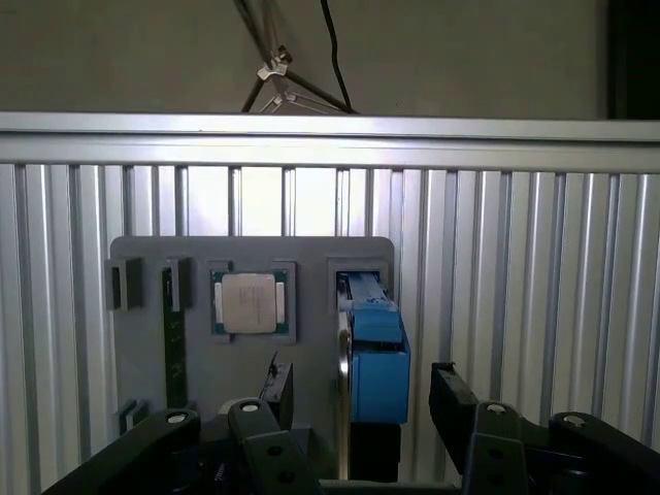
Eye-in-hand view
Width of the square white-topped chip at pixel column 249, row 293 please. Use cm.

Close to 3.7 cm.

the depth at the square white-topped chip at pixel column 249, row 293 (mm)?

The square white-topped chip at pixel column 249, row 293 sits about 278 mm away.

